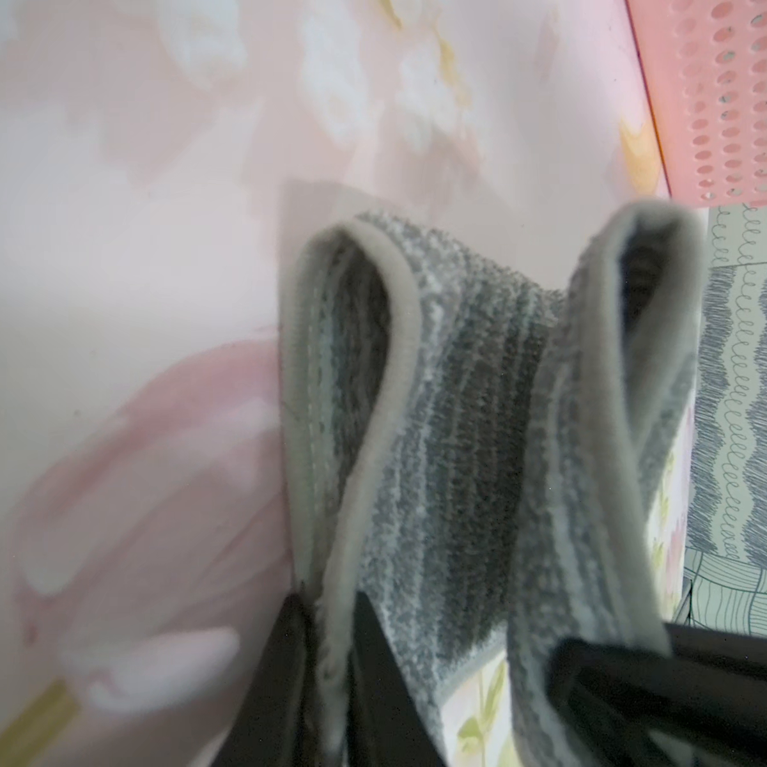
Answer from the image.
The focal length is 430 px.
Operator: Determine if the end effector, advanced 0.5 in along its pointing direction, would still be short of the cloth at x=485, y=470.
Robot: yes
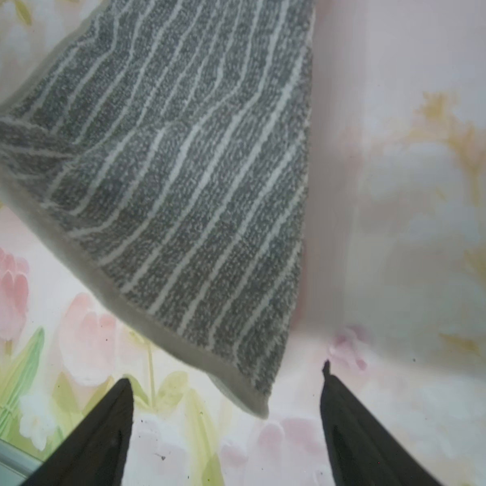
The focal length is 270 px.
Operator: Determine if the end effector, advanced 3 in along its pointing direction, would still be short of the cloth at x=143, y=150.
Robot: yes
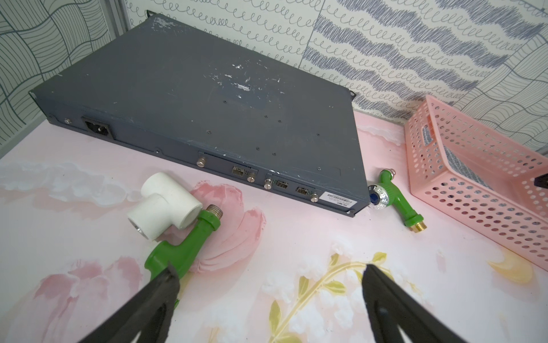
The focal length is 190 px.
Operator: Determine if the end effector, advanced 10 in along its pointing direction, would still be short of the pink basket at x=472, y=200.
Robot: no
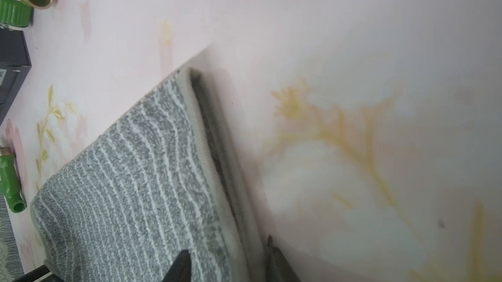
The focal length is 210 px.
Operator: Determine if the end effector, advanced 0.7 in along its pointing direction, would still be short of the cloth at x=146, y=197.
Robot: yes
